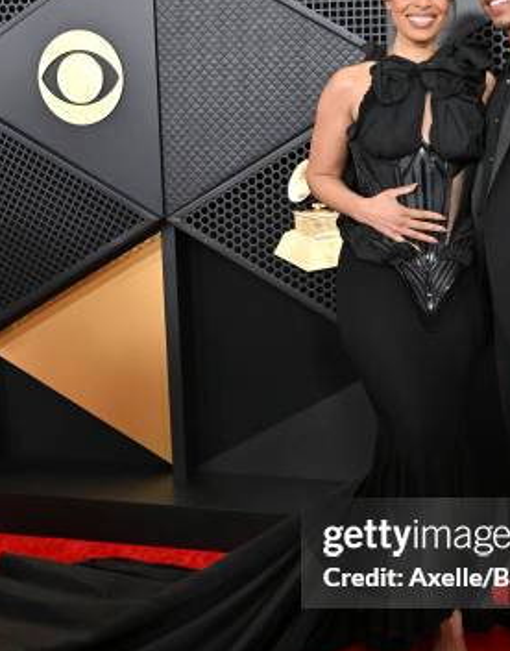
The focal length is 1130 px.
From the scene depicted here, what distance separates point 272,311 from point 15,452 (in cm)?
114

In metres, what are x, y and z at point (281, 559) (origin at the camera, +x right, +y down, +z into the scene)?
(0.06, 0.56, 2.70)

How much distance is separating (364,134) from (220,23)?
112cm

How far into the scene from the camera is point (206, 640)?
8.67ft

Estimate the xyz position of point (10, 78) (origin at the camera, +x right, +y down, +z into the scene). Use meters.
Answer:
(-0.80, -0.81, 3.79)

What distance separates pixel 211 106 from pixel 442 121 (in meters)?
1.22

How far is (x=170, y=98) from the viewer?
3629 millimetres

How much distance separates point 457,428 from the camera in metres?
2.72

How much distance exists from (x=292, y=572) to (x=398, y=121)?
1.09m

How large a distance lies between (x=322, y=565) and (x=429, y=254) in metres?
0.82

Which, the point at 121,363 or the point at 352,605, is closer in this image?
the point at 352,605

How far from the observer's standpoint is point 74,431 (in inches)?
162

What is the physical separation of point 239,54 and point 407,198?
1179mm

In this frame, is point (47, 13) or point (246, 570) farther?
point (47, 13)

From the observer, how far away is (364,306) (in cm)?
264

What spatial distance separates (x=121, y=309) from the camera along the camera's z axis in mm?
3909

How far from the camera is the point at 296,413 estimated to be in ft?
12.5

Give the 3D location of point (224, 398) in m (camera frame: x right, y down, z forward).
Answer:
(-0.10, 0.25, 3.91)

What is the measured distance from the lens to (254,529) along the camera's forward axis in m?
3.56

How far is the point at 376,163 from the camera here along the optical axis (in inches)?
102

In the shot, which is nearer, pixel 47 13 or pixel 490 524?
pixel 490 524
